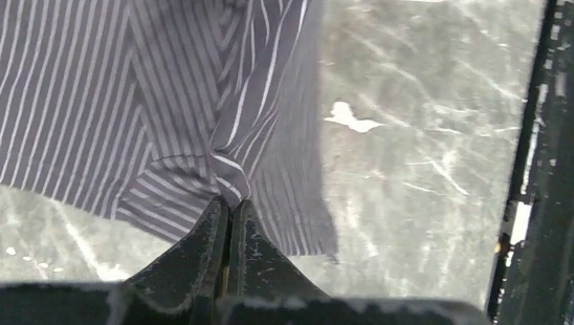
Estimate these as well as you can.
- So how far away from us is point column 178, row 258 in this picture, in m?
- 0.091 metres.
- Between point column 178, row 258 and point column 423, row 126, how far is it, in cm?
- 24.5 centimetres.
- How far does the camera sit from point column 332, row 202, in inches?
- 11.8 inches.
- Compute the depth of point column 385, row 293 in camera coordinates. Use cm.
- 31.9 centimetres.
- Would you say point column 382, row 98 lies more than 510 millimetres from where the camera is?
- No.
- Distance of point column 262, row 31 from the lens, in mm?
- 263 millimetres.
